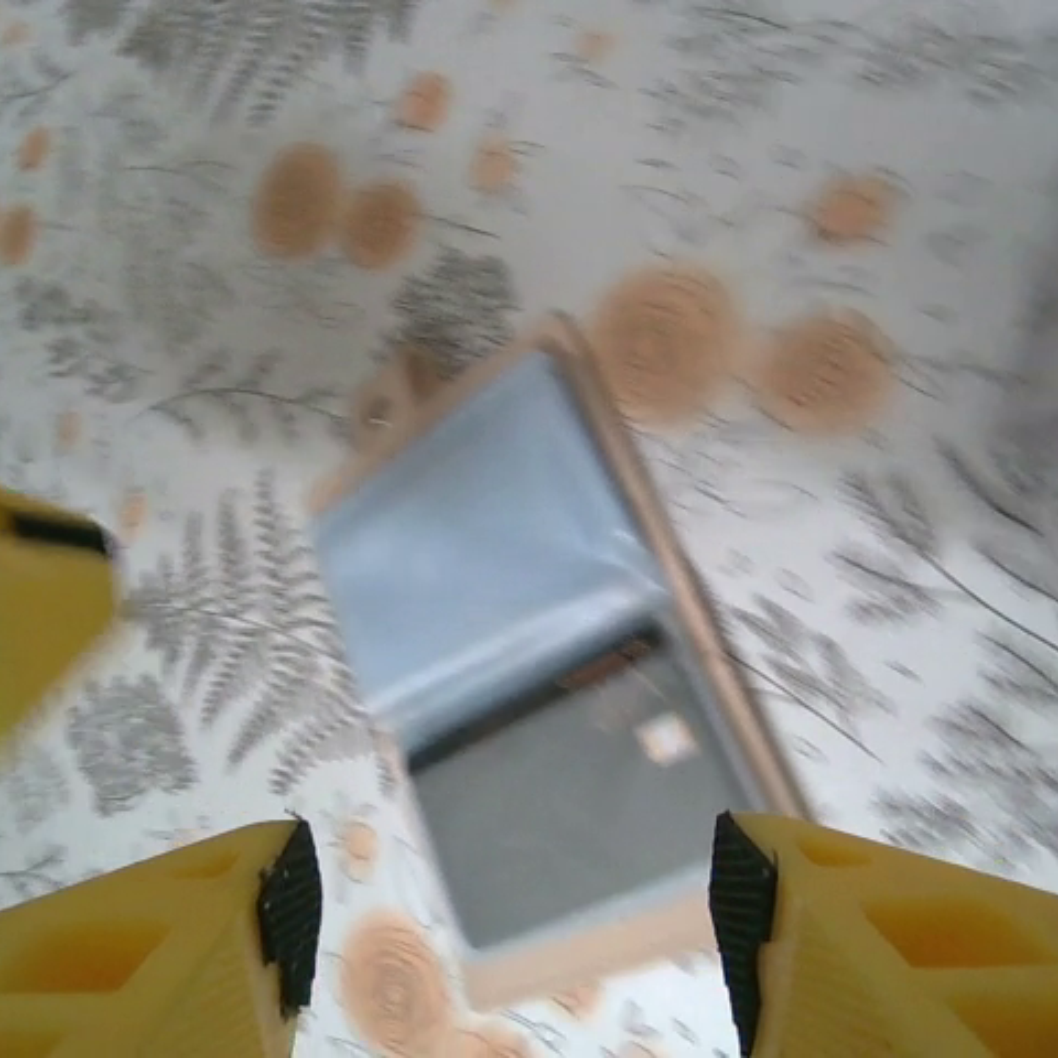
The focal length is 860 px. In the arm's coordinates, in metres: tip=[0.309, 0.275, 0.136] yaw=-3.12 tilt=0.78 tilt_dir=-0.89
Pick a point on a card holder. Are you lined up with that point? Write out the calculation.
Card holder: pixel (536, 651)
Going straight down, the gripper lands at: (791, 749)
Offset right in the picture ≈ -0.060 m
Offset up in the picture ≈ 0.023 m
Picture right, in the arm's axes = (cos(yaw), sin(yaw)) = (cos(-3.12), sin(-3.12)) = (-1.000, -0.022)
Picture up, in the arm's axes = (-sin(yaw), cos(yaw)) = (0.022, -1.000)
Move = offset right × picture right + offset up × picture up = -0.060 × (-1.000, -0.022) + 0.023 × (0.022, -1.000) = (0.061, -0.022) m
Target = tip + move = (0.309, 0.275) + (0.061, -0.022) = (0.370, 0.253) m
Length of the move = √(0.061² + (-0.022)²) = 0.065 m
Lined up (within 0.02 m)? 0.065 ≥ 0.02, so no
